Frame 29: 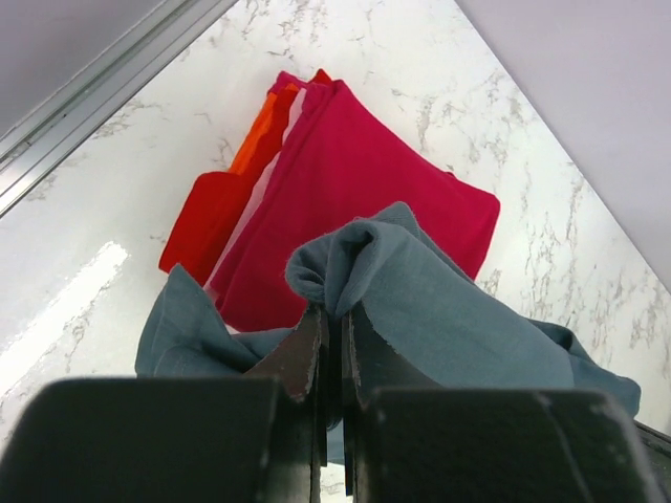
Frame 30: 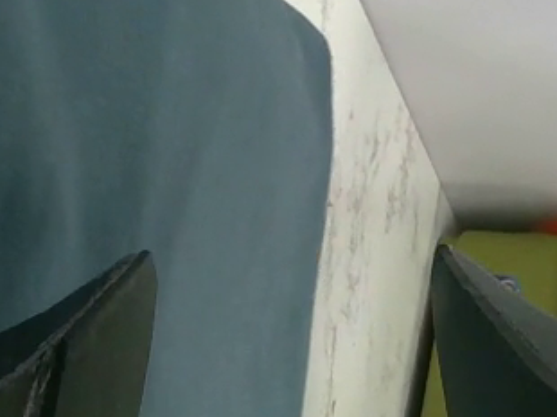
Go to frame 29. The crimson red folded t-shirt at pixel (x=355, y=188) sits three hundred thirty-nine millimetres from the camera.
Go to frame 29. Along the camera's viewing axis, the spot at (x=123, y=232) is three hundred fifty-one millimetres out.
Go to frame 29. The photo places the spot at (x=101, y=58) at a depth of three hundred fifty millimetres.
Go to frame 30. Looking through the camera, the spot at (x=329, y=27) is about five hundred fifty millimetres away.
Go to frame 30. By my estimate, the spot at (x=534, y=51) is six hundred eight millimetres from the camera.
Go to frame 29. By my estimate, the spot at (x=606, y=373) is two hundred thirty-five millimetres from the camera.
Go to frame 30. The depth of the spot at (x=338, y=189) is five hundred ninety-two millimetres.
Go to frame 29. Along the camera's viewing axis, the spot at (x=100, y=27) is three hundred thirty-nine millimetres out.
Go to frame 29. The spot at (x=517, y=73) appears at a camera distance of five hundred forty-eight millimetres.
